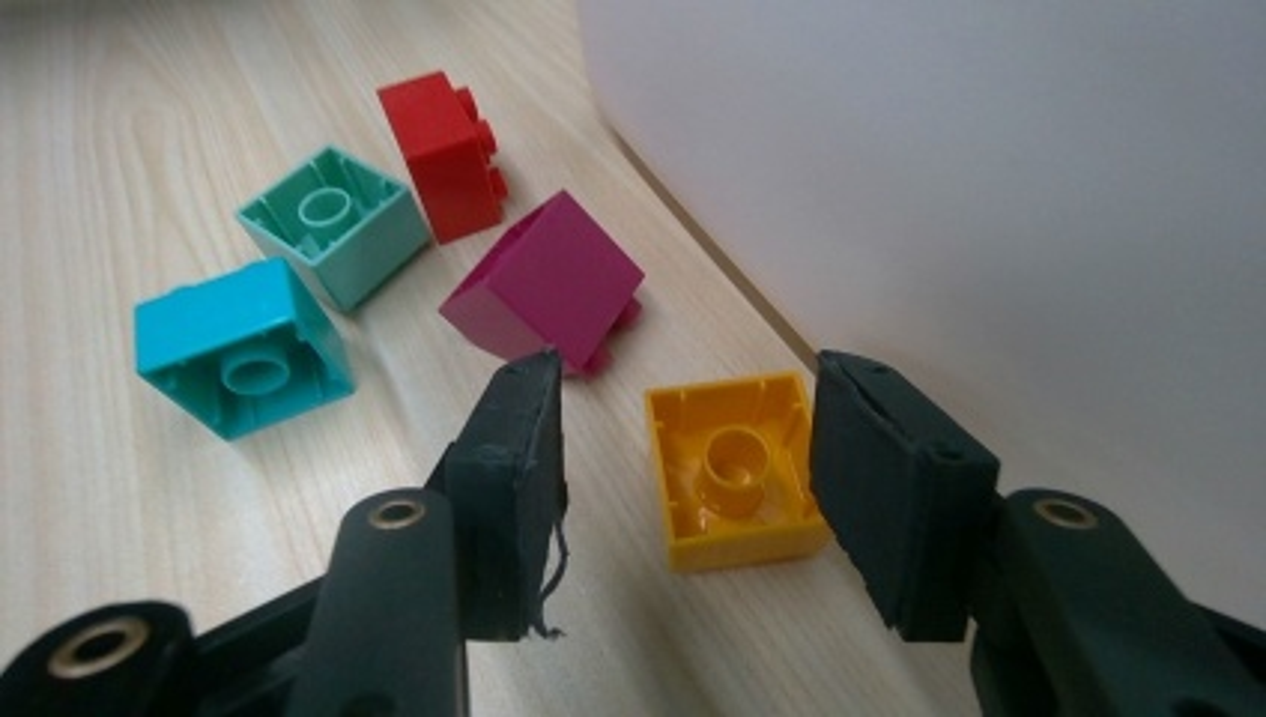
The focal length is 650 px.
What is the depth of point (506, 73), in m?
0.226
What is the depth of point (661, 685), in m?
0.121
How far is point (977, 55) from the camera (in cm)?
7.3
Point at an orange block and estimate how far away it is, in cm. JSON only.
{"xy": [727, 425], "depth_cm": 13.2}
